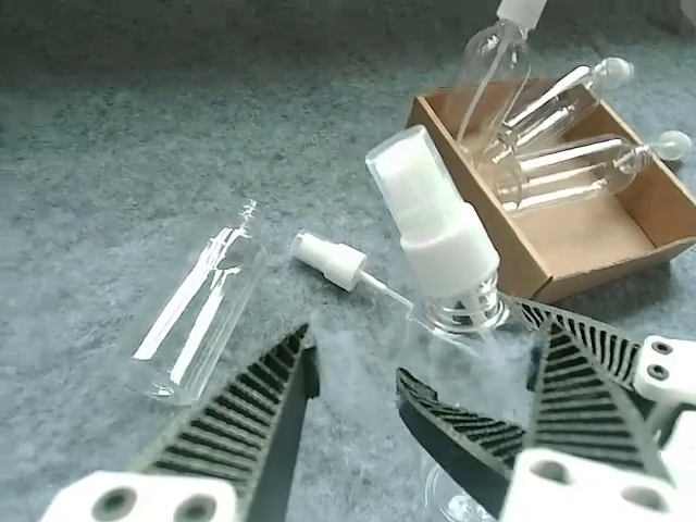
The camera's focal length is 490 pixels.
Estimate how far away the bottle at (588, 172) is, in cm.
38.7
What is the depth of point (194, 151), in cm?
31.9
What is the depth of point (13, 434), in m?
0.209
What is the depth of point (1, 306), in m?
0.239
